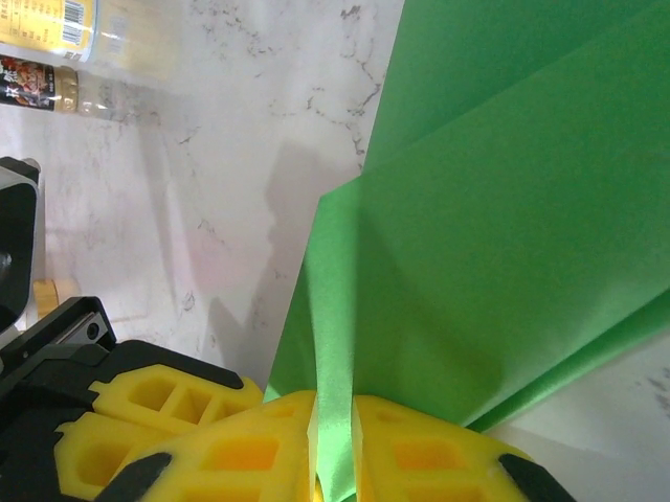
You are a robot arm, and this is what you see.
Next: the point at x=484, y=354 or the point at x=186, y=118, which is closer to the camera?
The point at x=484, y=354.
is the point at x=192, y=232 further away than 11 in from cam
No.
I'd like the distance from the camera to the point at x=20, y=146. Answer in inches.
Maybe 21.7 in.
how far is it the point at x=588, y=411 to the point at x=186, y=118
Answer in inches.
Roughly 6.9 in.
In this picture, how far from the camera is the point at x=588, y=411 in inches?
It's roughly 2.5 in from the lens.
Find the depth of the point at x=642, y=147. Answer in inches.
Approximately 2.0 in.
